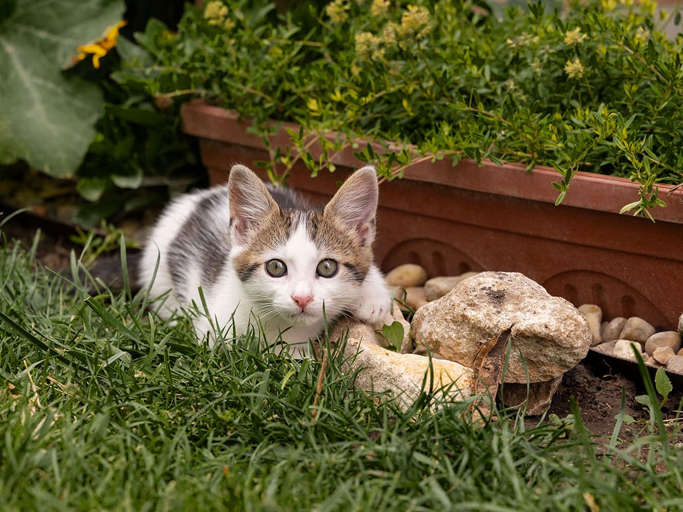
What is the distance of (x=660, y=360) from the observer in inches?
108

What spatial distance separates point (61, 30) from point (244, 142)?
3.81 feet

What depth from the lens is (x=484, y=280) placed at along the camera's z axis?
261 cm

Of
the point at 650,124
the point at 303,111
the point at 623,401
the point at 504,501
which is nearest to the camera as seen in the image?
the point at 504,501

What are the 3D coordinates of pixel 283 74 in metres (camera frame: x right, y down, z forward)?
(-0.23, -0.73, 3.50)

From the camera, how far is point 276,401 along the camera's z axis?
7.36 ft

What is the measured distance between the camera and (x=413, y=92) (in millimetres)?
3282

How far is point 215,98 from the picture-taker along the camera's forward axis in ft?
12.8

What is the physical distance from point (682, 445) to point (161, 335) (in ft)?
4.83

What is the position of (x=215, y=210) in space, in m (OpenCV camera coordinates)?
(-0.49, -0.18, 3.36)

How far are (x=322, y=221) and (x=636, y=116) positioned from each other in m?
1.09

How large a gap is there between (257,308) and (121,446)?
0.85 m

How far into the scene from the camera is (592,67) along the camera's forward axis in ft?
10.1

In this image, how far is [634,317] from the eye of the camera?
2922 millimetres

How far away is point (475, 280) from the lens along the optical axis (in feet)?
8.59

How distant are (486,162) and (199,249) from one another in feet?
3.57

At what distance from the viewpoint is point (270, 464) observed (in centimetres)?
210

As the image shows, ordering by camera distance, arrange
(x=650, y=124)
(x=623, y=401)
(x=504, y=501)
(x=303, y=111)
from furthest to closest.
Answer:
(x=303, y=111) → (x=650, y=124) → (x=623, y=401) → (x=504, y=501)

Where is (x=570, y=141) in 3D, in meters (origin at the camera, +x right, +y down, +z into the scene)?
(0.71, -0.36, 2.78)

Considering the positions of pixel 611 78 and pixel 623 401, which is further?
pixel 611 78

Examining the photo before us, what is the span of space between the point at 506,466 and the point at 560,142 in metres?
1.21

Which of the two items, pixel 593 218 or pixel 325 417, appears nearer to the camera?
pixel 325 417

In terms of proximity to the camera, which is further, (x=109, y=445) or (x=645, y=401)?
(x=645, y=401)
